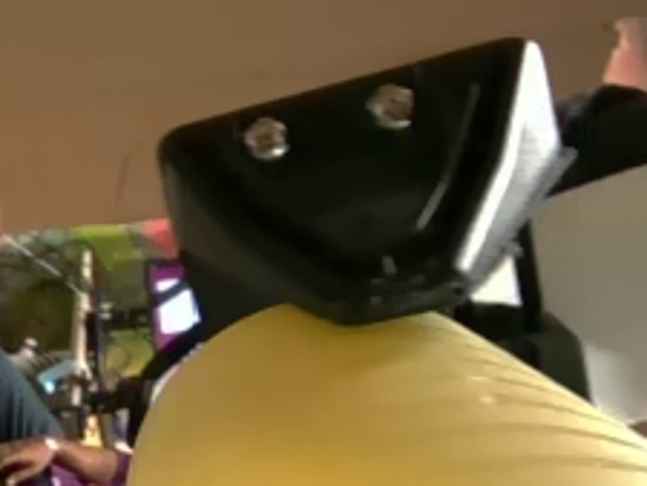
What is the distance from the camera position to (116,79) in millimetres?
783

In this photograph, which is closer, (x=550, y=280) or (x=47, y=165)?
(x=550, y=280)

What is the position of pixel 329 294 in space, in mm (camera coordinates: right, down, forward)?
(0, 6, 119)

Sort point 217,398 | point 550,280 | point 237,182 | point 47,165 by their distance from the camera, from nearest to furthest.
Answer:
point 217,398 < point 237,182 < point 550,280 < point 47,165

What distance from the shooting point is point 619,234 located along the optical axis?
0.185 m

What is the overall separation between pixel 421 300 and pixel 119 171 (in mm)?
737

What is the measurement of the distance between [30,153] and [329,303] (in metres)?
0.728

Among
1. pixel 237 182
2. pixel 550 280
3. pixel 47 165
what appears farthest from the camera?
pixel 47 165

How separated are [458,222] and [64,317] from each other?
2.208 meters

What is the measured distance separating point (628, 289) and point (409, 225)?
7.1cm

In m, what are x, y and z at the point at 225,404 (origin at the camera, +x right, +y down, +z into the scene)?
(-0.011, 0.018, 0.104)

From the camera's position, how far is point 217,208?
140mm

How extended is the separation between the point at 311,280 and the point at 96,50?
0.689 metres

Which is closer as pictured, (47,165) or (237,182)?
(237,182)

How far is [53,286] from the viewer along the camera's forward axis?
228.5 cm

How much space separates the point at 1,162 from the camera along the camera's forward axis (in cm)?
79.0

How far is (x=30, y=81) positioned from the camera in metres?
0.764

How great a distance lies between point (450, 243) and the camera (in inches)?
4.86

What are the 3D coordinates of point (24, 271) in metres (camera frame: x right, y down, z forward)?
(-0.751, 0.065, 2.281)

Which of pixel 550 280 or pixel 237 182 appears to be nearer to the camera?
pixel 237 182

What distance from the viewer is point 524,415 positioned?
0.313 ft

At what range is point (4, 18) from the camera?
0.735 meters
